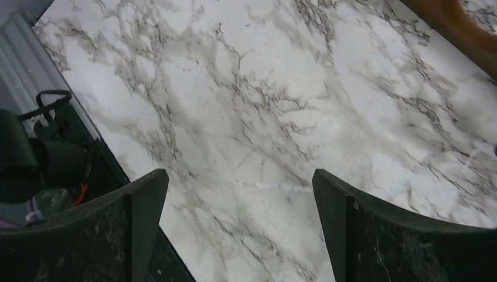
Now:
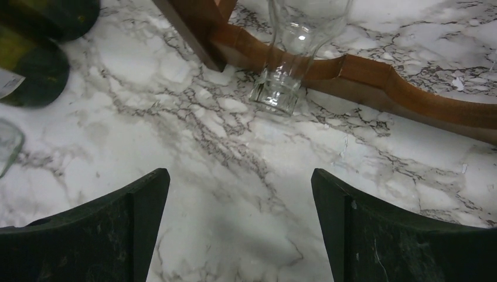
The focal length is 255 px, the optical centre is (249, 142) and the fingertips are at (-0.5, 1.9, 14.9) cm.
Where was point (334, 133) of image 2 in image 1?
[390, 30]
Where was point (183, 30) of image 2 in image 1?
out of view
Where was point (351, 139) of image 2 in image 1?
[399, 39]
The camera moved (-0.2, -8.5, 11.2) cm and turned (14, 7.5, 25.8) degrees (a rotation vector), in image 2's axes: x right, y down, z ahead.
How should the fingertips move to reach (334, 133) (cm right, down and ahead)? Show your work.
Same point in image 1: (390, 30)
Lens distortion: small
Without the rotation = (390, 30) rotated by (-14, -7.5, -25.8) degrees = (299, 64)
Parallax in y = 64 − 133 = -69 px
Pixels from centre = 64 − 142 = -78 px
Depth = (focal length × move down − pixels from centre × move ahead) ÷ parallax = (255 × (-8.5) − (-78) × 11.2) ÷ (-69) = (-2167.5 − (-873.6)) ÷ (-69) = -1293.9 ÷ (-69) = 18.8 cm
Right of the camera = (x − centre x) × depth ÷ focal length = (334 − 249) × 18.8 ÷ 255 = 6.3 cm
Down from the camera = (y − centre y) × depth ÷ focal length = (133 − 142) × 18.8 ÷ 255 = -0.7 cm
Offset = (right, down, depth) − fingertips = (6.3, -0.7, 18.8) − (-0.5, 1.9, 14.9) = (6.8, -2.6, 3.9) cm
Between the fingers? no
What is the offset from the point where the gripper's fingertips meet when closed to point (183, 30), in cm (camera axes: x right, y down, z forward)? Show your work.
Same point in image 1: out of view, so can't triangulate
Estimated depth ≈ 16.2 cm
Right of the camera = (x − centre x) × depth ÷ focal length = (183 − 249) × 16.2 ÷ 255 = -4.2 cm
Down from the camera = (y − centre y) × depth ÷ focal length = (30 − 142) × 16.2 ÷ 255 = -7.1 cm
Offset = (right, down, depth) − fingertips = (-4.2, -7.1, 16.2) − (-0.5, 1.9, 14.9) = (-3.7, -9.0, 1.3) cm
Between the fingers? no
